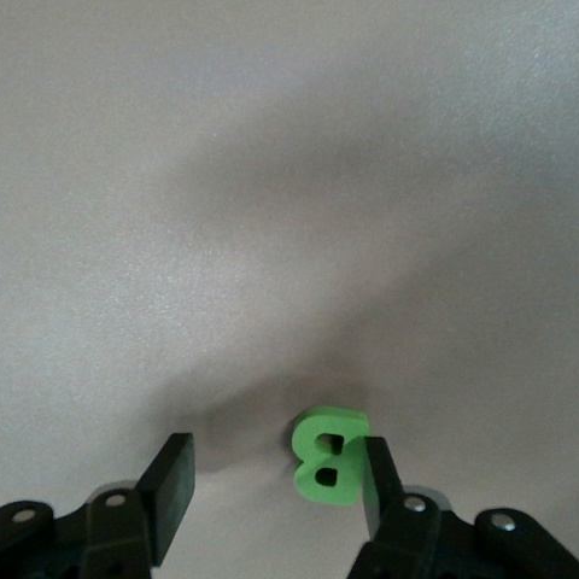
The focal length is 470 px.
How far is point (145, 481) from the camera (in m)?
0.125
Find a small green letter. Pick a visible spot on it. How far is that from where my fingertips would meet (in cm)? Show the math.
Where the fingertips would meet: at (277, 471), depth: about 16.4 cm
Small green letter: at (328, 445), depth: about 15.8 cm
Forward = object depth - fingertip depth = 15.8 - 16.4 = -0.6 cm
Right of the fingertips: about 1.8 cm
Down from the fingertips: about -1.1 cm
Total distance = sqrt(forward^2 + right^2 + down^2) = sqrt((-0.6)^2 + 1.8^2 + (-1.1)^2) = 2.2 cm
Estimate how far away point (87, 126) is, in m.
0.146
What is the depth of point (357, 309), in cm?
15.4
